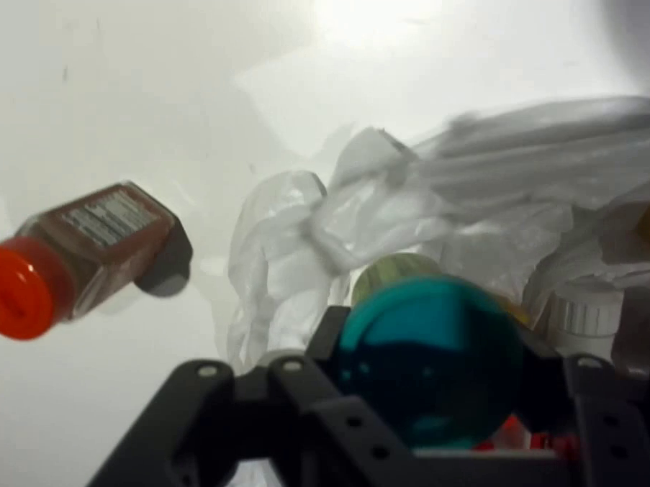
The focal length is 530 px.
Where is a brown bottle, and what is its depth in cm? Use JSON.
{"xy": [86, 245], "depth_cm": 24.1}
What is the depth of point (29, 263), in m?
0.219
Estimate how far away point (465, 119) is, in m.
0.261
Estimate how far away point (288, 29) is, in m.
0.266
